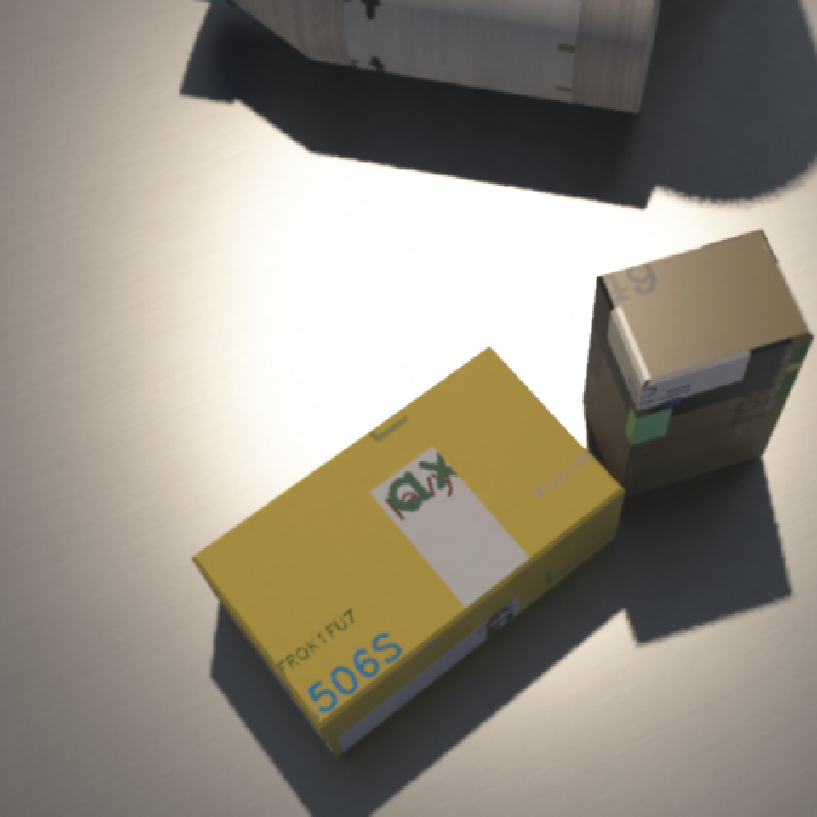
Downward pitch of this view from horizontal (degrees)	64
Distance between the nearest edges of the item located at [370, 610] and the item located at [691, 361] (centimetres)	0.6
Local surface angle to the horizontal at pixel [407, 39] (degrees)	82
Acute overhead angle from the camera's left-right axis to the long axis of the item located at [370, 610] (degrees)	37
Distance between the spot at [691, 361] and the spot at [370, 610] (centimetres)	7.2
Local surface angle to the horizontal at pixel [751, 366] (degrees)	90
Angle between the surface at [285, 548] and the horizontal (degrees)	0
